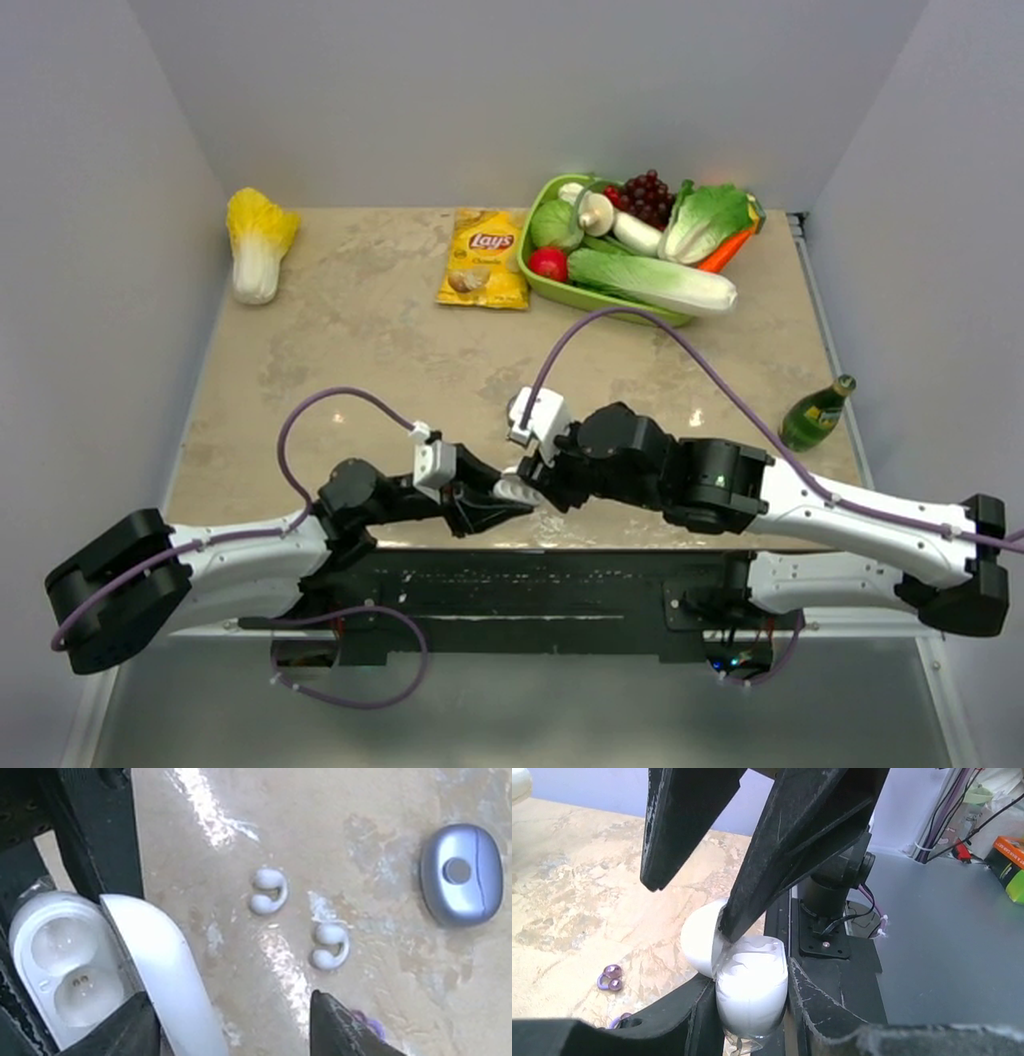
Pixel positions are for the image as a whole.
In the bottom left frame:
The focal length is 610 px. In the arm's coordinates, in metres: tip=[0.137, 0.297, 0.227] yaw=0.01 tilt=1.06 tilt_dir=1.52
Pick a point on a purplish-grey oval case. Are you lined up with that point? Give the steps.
Purplish-grey oval case: at (460, 873)
Spot straight below the gripper: (202, 1024)
Gap right in the image ≈ 0.150 m
Gap up in the image ≈ 0.088 m
Image right, in the arm's axes = (cos(yaw), sin(yaw)) = (cos(0.01), sin(0.01)) = (1.000, 0.010)
Image up, in the arm's axes = (-sin(yaw), cos(yaw)) = (-0.010, 1.000)
Move = gap right · image right + gap up · image up = 0.150 · (1.000, 0.010) + 0.088 · (-0.010, 1.000) = (0.149, 0.089) m
Goal = tip + move = (0.137, 0.297) + (0.149, 0.089) = (0.286, 0.386) m
Distance to move = √(0.149² + 0.089²) = 0.174 m
Lined up (within 0.02 m)? 0.174 ≥ 0.02, so no
